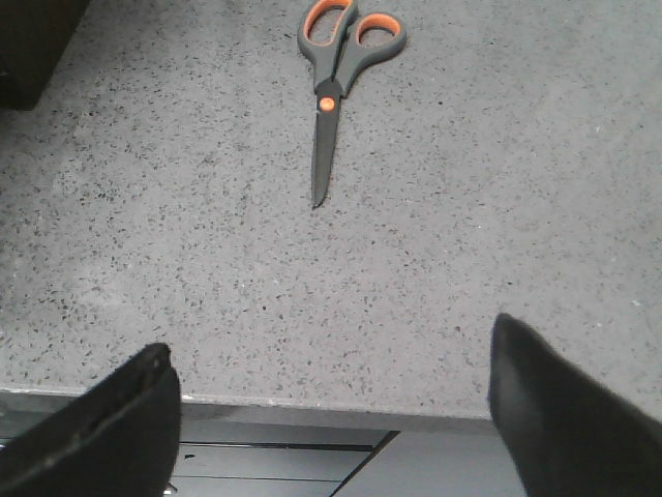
1. How far in front of the tool tip does the scissors at 338,59 sit along the gripper's pointing direction, ignoring sideways offset?
11.7 inches.
2. you need to point at the scissors at 338,59 - up or down in your camera picture?
Up.
